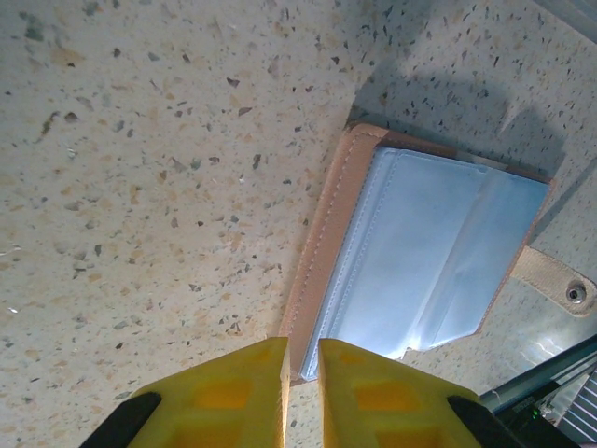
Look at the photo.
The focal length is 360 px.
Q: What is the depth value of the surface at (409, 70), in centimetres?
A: 11.6 centimetres.
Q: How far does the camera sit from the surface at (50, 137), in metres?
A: It's about 0.074 metres away.
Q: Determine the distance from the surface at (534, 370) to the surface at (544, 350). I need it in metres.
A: 0.037 metres
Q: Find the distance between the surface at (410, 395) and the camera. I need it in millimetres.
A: It's 64 millimetres away.
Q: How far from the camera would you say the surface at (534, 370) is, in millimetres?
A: 396 millimetres or so.
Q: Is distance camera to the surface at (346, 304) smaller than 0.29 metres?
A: yep
